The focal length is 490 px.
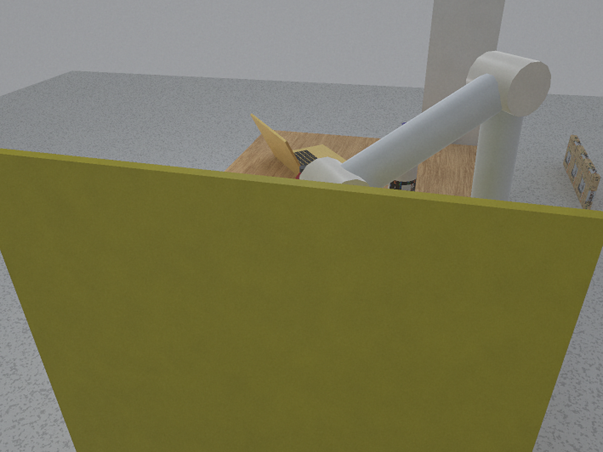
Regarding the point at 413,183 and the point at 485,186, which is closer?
the point at 485,186

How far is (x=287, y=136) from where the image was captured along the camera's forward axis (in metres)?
2.101

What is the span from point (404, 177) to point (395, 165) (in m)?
0.529

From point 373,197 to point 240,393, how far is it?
0.483 m

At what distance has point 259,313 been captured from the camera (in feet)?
2.580

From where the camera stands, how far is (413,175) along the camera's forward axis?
1.352 m

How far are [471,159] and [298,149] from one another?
654 millimetres

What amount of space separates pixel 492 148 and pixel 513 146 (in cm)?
3.6

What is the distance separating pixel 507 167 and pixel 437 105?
20.2cm

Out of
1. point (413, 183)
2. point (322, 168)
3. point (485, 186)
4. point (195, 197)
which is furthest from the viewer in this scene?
point (413, 183)

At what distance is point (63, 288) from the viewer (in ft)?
2.927

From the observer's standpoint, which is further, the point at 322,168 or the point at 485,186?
the point at 485,186

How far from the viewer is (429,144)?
842 mm

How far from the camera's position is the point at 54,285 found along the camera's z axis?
0.895 m

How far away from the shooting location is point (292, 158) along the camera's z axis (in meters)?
1.598

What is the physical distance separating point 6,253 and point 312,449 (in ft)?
2.204

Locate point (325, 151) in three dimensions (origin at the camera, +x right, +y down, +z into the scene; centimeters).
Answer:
(9.2, -29.0, 191.3)

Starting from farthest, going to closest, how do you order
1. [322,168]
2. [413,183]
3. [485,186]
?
[413,183], [485,186], [322,168]

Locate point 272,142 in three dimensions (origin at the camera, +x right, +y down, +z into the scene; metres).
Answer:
(-0.103, -0.299, 1.745)

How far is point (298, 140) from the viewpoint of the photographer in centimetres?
205.5

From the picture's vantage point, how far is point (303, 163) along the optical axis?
71.42 inches

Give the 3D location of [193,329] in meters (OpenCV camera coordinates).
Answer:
(-0.187, 0.179, 0.849)
